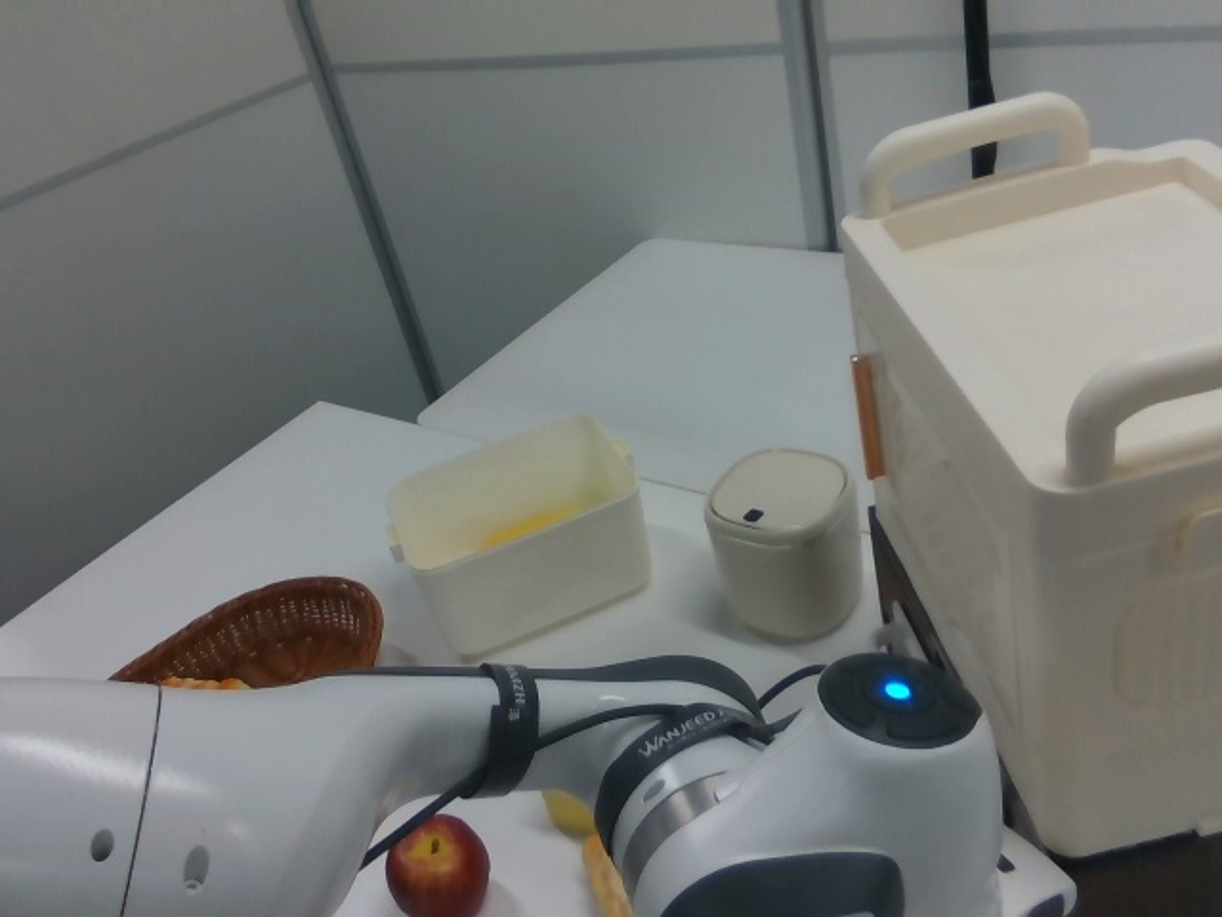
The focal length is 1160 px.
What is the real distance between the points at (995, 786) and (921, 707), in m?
0.052
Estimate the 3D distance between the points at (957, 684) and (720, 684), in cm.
12.4
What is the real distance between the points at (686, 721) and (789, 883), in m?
0.100
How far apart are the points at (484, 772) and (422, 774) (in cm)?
3.5
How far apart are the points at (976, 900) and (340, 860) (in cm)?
29.1
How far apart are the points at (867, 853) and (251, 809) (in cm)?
25.5
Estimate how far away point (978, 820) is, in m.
0.503
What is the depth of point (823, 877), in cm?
48.6
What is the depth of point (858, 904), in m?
0.486
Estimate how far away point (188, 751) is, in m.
0.410
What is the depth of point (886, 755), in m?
0.484
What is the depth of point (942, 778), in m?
0.487
